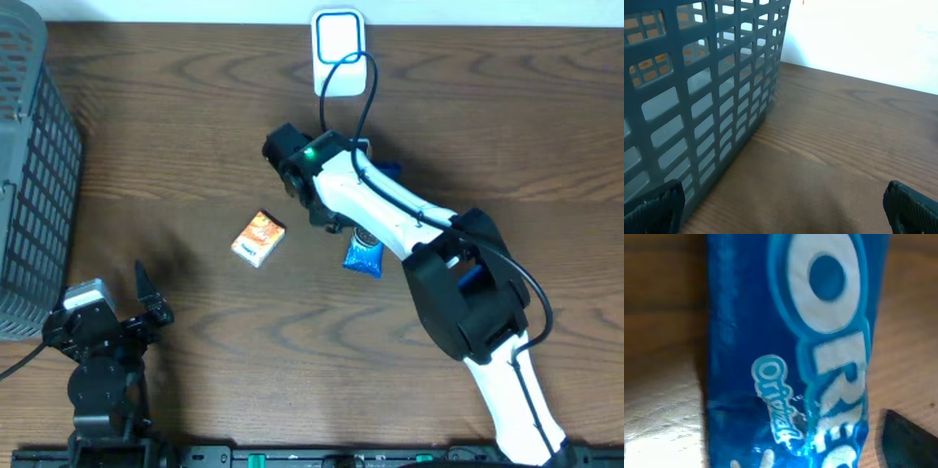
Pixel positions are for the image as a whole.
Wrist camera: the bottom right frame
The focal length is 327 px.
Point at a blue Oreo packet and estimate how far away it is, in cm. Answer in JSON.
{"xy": [802, 327], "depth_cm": 8.7}
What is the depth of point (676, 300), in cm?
10.4
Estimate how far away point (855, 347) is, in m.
0.09
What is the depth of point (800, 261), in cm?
8.4
